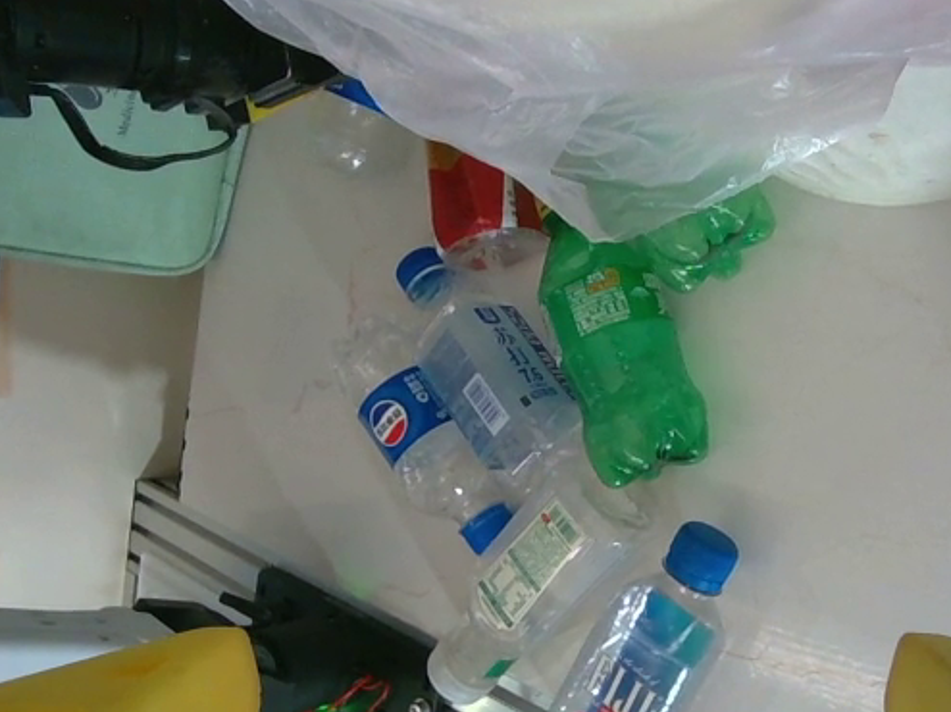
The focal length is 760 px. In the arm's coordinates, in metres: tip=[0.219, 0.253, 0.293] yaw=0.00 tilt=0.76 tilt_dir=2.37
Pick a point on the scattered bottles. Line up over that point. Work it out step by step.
Scattered bottles: pixel (615, 349)
Where the gripper would land: (933, 495)
Offset right in the picture ≈ -0.127 m
Offset up in the picture ≈ 0.065 m
Picture right, in the arm's axes = (cos(yaw), sin(yaw)) = (cos(0.00), sin(0.00)) = (1.000, 0.000)
Picture up, in the arm's axes = (-sin(yaw), cos(yaw)) = (0.000, 1.000)
Move = offset right * picture right + offset up * picture up = -0.127 * (1.000, 0.000) + 0.065 * (0.000, 1.000) = (-0.127, 0.065) m
New position = tip + move = (0.219, 0.253) + (-0.127, 0.065) = (0.092, 0.318) m
Distance to move = sqrt((-0.127)^2 + 0.065^2) = 0.143 m
Already lined up (within 0.02 m)? 0.143 >= 0.02, so no
